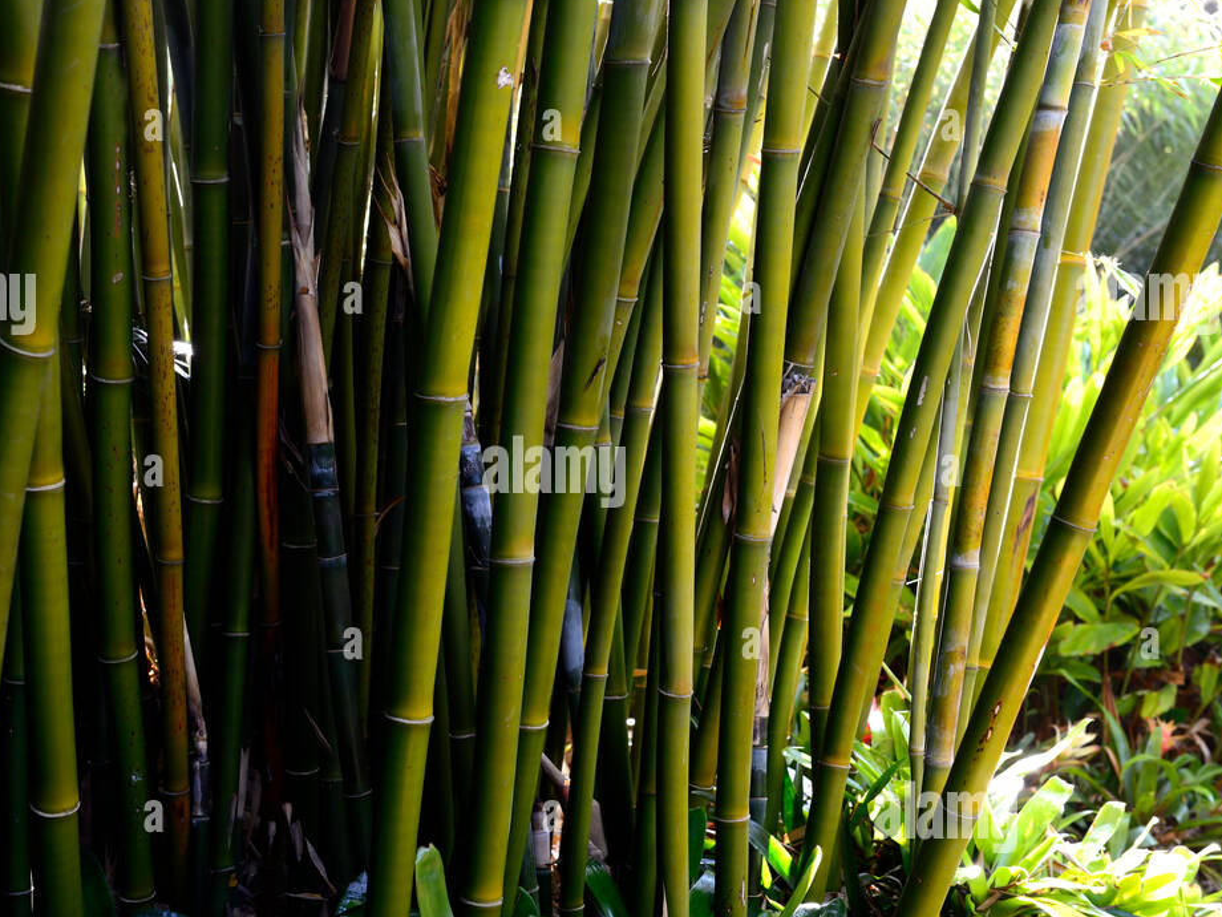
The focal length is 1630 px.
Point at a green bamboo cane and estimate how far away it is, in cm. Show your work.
Pixel: (114, 455)
Edges: (106, 12), (128, 904)
Apparent span = √((128 − 106)² + (904 − 12)²) = 892 px
True span ≈ 95.0 cm
Depth = focal length × true span ÷ apparent span = 1630 × 95.0 ÷ 892 = 173.6 cm
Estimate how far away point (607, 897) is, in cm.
199.3
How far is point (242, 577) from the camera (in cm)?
191.6
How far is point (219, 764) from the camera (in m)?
1.951
